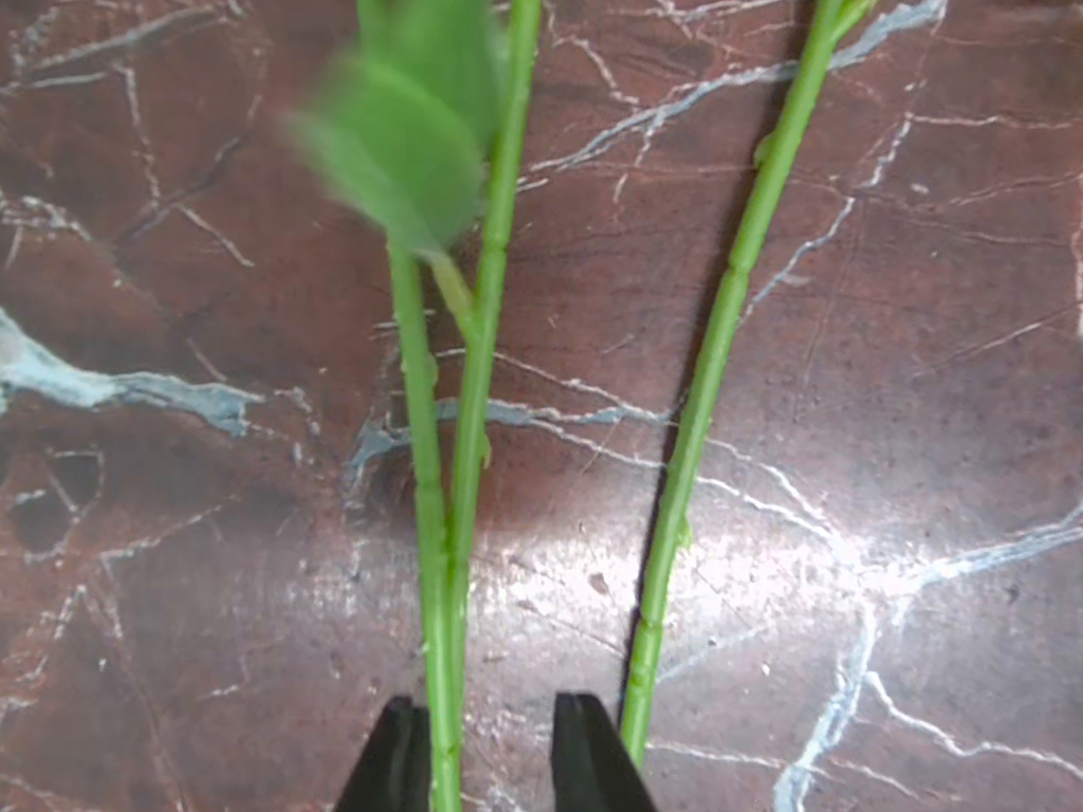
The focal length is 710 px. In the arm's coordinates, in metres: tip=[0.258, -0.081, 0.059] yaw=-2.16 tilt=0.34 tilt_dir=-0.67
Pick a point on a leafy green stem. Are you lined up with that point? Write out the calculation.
Leafy green stem: pixel (832, 22)
Where the gripper would land: (483, 556)
Gap right in the picture ≈ 0.062 m
Gap up in the picture ≈ 0.094 m
Picture right, in the arm's axes = (cos(yaw), sin(yaw)) = (cos(-2.16), sin(-2.16)) = (-0.556, -0.831)
Picture up, in the arm's axes = (-sin(yaw), cos(yaw)) = (0.831, -0.556)
Move = gap right · picture right + gap up · picture up = 0.062 · (-0.556, -0.831) + 0.094 · (0.831, -0.556) = (0.044, -0.104) m
New position = tip + move = (0.258, -0.081) + (0.044, -0.104) = (0.302, -0.185) m
Length of the move = √(0.044² + (-0.104)²) = 0.113 m
Lined up (within 0.02 m)? 0.113 ≥ 0.02, so no
